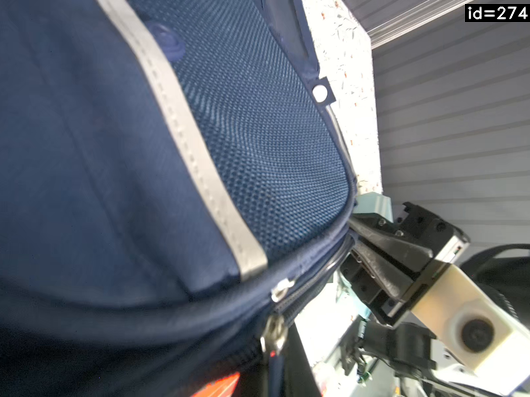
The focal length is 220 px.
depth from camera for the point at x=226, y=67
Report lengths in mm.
Approx. 92 mm.
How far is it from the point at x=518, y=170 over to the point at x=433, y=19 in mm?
Approx. 438 mm.
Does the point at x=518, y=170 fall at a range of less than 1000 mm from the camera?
Yes.
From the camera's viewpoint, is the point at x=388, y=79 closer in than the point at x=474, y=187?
No.
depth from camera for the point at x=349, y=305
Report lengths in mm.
Approx. 479 mm.
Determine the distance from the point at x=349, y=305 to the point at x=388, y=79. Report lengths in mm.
Approx. 646 mm.
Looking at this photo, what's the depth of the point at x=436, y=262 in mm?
Approx. 167 mm.
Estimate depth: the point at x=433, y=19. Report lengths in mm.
Approx. 601 mm.
